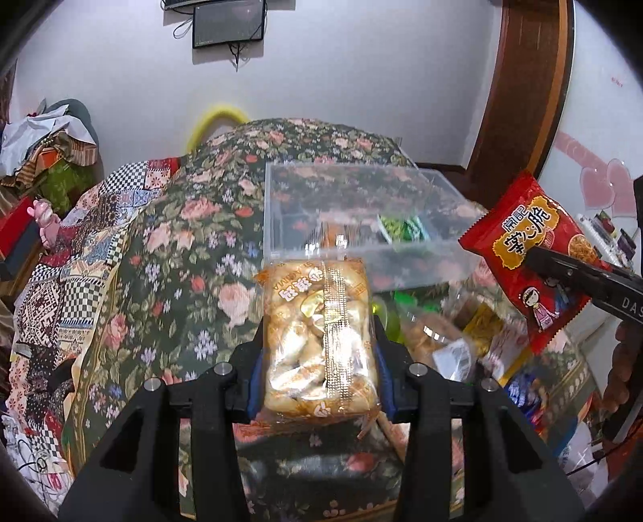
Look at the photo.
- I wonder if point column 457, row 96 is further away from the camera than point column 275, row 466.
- yes
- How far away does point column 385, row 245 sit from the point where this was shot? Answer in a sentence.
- Along the camera's viewing axis, point column 385, row 245 is 0.208 m out.
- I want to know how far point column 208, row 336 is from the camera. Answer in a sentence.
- From where the picture was taken, point column 208, row 336 is about 0.206 m away.
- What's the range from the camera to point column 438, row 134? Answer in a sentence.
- Point column 438, row 134 lies at roughly 1.775 m from the camera.
